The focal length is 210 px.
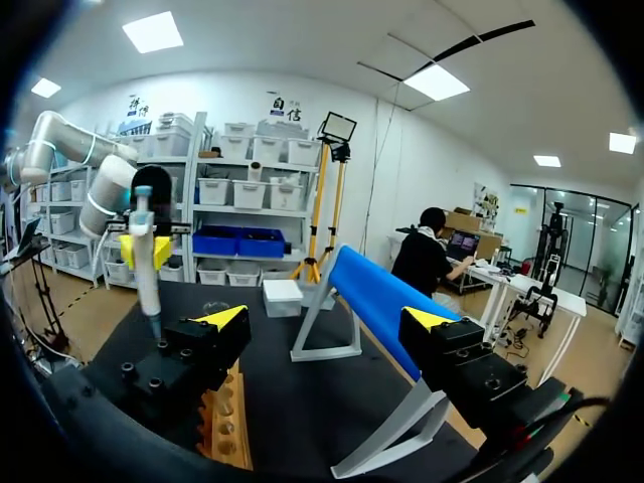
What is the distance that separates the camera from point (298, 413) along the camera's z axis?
0.864 feet

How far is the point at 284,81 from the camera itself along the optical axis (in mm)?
2039

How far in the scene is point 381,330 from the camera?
20.7cm

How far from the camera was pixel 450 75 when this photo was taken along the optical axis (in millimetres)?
1447

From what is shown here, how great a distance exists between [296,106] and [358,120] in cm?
81.5

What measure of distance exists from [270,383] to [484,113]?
3.438m

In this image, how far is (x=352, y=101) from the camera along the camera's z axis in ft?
7.703

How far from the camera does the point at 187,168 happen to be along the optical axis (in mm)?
1491

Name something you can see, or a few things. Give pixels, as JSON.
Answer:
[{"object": "rack", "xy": [226, 424]}, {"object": "held pipette", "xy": [147, 260]}]

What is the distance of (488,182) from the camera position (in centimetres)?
349.7

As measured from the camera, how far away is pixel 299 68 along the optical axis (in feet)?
6.265

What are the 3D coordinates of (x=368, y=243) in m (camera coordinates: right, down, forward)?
(0.565, 0.106, 2.778)

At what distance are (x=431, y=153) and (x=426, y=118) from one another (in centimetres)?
59.2

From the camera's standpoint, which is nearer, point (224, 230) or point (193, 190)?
point (193, 190)

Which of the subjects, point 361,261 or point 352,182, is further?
point 352,182

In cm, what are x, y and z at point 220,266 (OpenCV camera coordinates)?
(-108.0, 32.0, 197.7)

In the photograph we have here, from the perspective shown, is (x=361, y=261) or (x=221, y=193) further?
(x=221, y=193)

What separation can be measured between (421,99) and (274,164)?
2150mm
